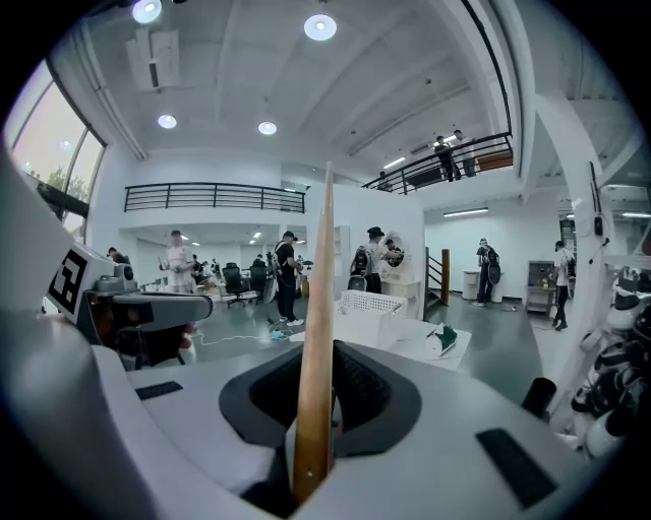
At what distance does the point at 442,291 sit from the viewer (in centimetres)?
307.0

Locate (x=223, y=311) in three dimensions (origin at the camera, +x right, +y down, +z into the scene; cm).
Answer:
(-234.2, 107.5, 304.7)

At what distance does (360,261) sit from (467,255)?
372.5 centimetres

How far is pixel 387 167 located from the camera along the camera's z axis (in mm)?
6432

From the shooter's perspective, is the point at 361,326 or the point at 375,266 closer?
the point at 361,326

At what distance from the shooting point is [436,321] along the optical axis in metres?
2.294

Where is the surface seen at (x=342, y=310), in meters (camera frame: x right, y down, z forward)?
(0.071, 0.198, 0.643)

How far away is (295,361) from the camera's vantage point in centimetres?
8.7

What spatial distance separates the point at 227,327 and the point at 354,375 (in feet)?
9.810

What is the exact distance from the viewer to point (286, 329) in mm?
2383

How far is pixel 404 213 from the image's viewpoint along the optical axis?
2343 mm

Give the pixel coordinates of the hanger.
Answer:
(317, 336)

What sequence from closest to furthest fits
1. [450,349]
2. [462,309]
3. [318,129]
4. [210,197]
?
[450,349]
[462,309]
[210,197]
[318,129]

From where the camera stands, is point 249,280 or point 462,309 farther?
point 249,280

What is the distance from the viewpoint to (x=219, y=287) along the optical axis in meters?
3.840

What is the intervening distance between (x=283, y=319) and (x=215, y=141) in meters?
5.828

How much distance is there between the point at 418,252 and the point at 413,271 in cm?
32.1

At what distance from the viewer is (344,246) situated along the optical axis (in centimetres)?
341.0
